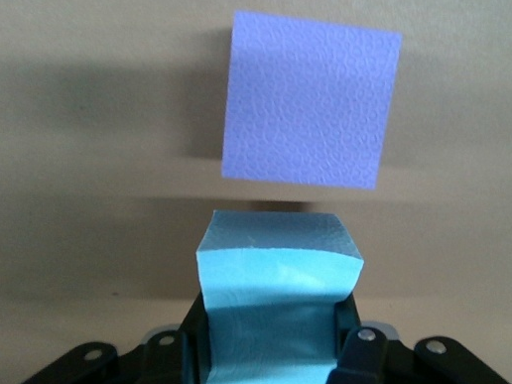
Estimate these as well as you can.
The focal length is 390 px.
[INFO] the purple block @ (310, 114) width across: 5.4 centimeters
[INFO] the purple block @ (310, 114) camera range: 13.0 centimeters
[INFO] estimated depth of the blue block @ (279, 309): 13.5 centimeters
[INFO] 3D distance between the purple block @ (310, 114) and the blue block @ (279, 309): 6.9 centimeters
